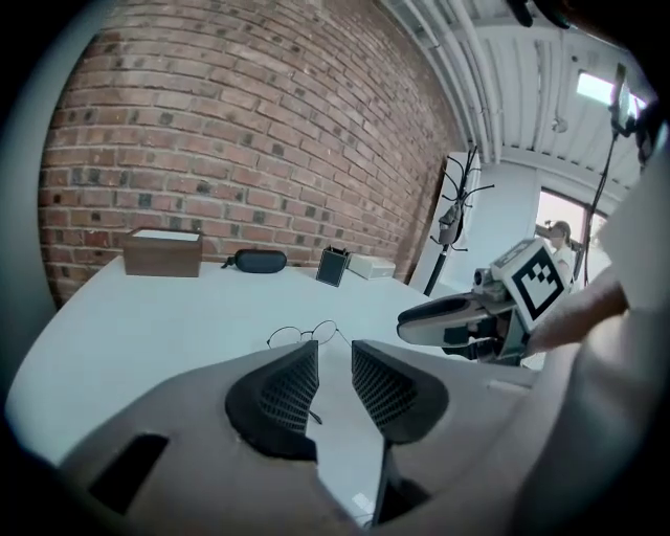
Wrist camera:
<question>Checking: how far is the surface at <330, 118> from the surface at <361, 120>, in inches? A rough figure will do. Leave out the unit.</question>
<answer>7</answer>
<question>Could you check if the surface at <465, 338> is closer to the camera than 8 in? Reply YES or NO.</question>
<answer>YES</answer>
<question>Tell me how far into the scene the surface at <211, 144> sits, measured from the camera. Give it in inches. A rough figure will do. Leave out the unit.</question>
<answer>13</answer>
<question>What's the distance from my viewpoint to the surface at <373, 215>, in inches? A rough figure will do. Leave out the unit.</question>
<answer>33</answer>
